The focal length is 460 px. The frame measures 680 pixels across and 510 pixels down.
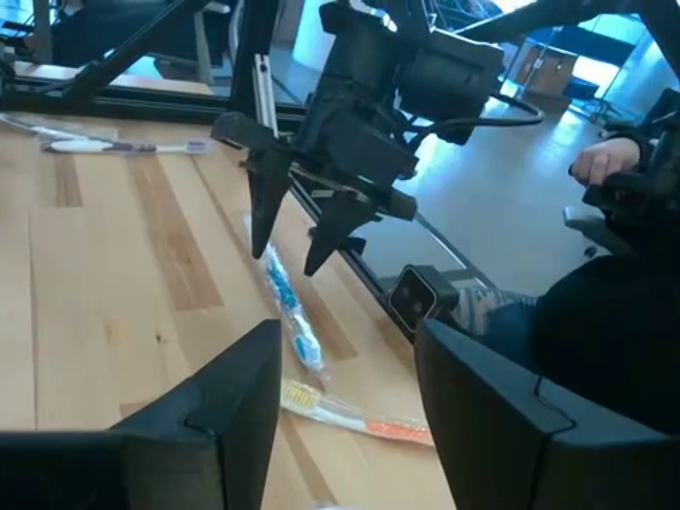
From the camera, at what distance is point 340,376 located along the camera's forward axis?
1.113ft

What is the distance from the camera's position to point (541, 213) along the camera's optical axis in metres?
3.25

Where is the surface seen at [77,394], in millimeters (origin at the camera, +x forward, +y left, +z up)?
(263, 157, -84)

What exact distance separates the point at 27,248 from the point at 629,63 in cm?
593.8

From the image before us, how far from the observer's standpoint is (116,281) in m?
0.35

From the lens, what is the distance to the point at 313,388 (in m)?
0.31

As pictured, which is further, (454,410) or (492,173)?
(492,173)

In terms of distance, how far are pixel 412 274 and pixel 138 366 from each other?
22.1 centimetres

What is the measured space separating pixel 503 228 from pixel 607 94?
10.945 feet

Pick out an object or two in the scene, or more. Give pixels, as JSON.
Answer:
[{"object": "brush", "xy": [291, 319]}]

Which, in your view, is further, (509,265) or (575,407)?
(509,265)

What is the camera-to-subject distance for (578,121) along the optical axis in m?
5.29

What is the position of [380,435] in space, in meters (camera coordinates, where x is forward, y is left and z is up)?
(0.303, -0.026, -0.119)

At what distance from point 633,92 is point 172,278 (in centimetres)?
588.4

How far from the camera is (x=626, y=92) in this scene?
197.51 inches

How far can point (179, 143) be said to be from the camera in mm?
575

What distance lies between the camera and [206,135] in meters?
0.62

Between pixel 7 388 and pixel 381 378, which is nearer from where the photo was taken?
pixel 7 388
